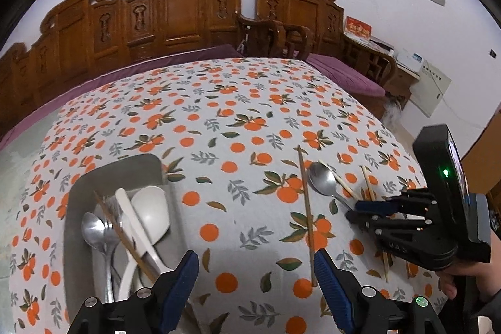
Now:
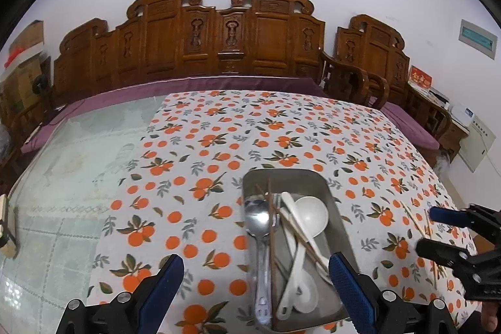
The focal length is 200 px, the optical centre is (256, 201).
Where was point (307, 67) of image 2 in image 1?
[223, 34]
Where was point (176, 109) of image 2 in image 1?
[66, 118]
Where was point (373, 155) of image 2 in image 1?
[279, 108]
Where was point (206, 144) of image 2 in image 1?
[77, 151]
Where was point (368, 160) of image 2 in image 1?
[269, 115]
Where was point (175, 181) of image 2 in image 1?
[48, 203]
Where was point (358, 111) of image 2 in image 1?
[270, 64]
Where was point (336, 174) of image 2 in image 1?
[212, 144]
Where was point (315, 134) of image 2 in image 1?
[197, 100]
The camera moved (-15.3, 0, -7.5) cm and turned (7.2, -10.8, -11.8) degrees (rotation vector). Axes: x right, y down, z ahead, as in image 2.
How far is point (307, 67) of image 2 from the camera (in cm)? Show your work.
Same point in image 1: (223, 34)
Lens distortion: too large to triangulate
Estimated depth ≈ 106.1 cm
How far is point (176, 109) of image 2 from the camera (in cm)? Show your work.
Same point in image 1: (66, 118)
Lens distortion: too large to triangulate
Estimated depth ≈ 49.3 cm
